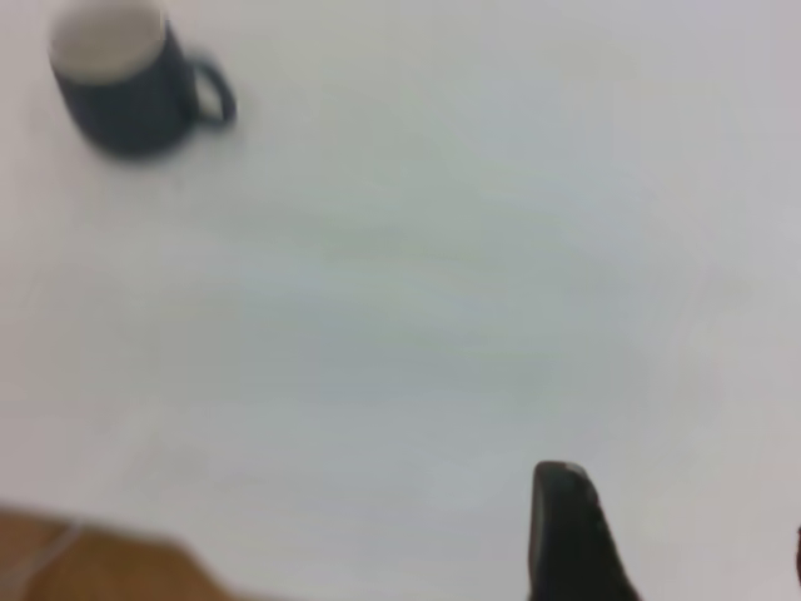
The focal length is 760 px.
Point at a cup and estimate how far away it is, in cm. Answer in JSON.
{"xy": [127, 78], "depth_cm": 49.7}
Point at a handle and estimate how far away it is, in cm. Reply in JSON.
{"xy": [202, 65], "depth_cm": 55.1}
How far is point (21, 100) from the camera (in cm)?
59.8
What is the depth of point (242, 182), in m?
0.561
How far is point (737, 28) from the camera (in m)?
0.608
